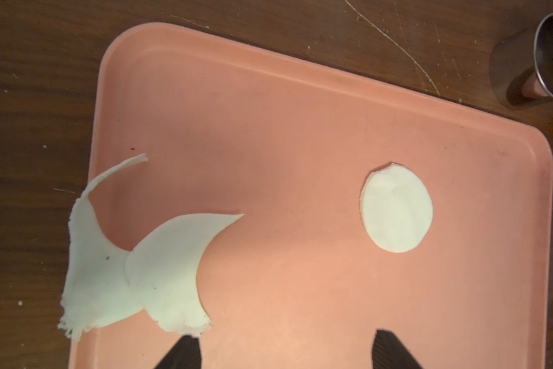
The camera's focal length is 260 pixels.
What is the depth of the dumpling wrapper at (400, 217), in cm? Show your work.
Actual size ≈ 6.9 cm
Edges: (377, 170), (414, 247)
Size in the image = √((414 − 377)² + (247 − 170)²) = 85 px
Distance from the camera = focal length × actual size / size in the image = 260 × 6.9 / 85 = 21.1 cm
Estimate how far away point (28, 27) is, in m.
0.143
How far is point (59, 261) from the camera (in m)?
0.145
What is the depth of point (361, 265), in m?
0.203
